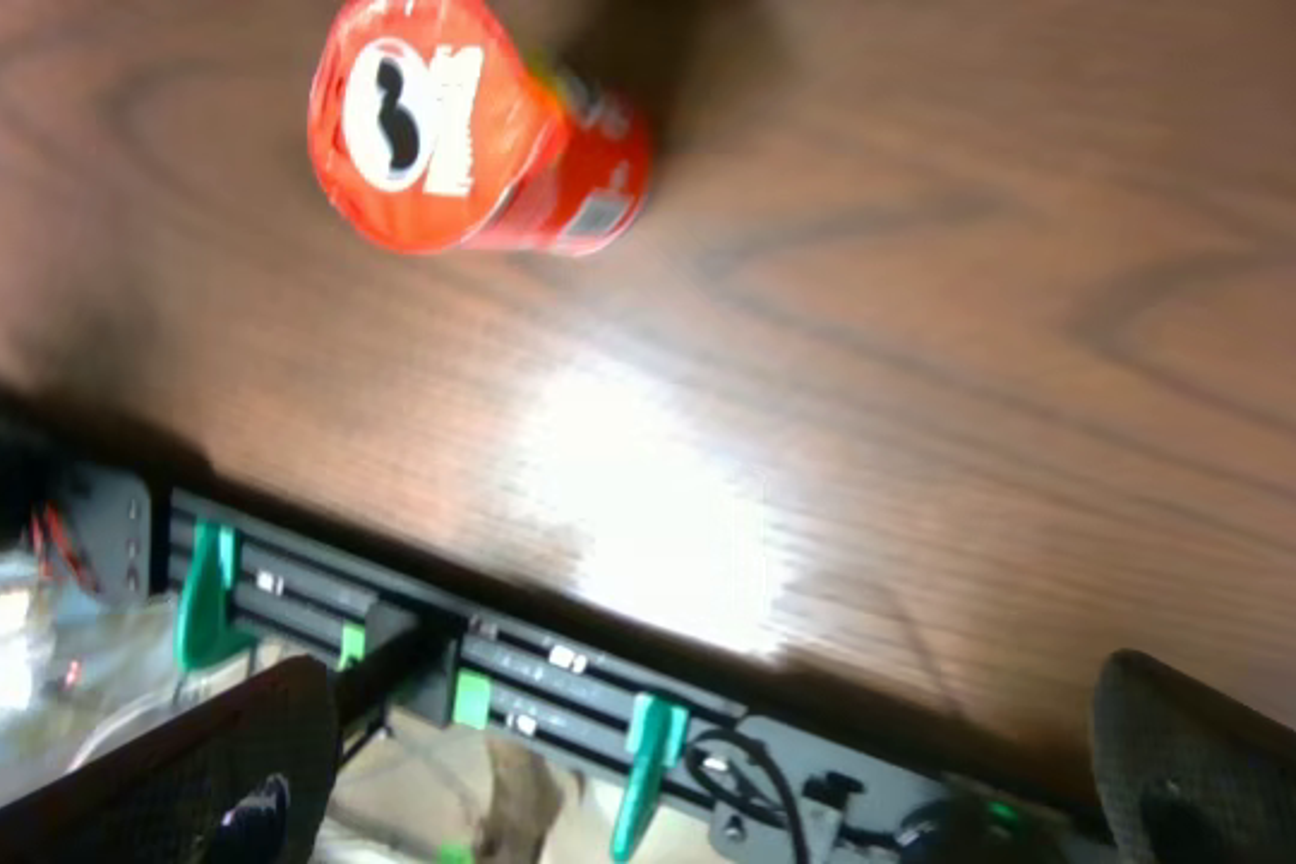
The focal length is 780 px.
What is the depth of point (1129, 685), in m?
0.087
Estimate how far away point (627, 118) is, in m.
0.278
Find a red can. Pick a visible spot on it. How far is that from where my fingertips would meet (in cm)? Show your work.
Where the fingertips would meet: at (701, 714), depth ≈ 9.5 cm
Red can: at (478, 154), depth ≈ 21.3 cm
Forward = object depth - fingertip depth = 21.3 - 9.5 = 11.8 cm
Right of the fingertips ≈ -6.1 cm
Down from the fingertips ≈ -11.0 cm
Distance = √(forward² + right² + down²) = √(11.8² + (-6.1)² + (-11.0)²) = 17.2 cm
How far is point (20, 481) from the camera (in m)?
0.384
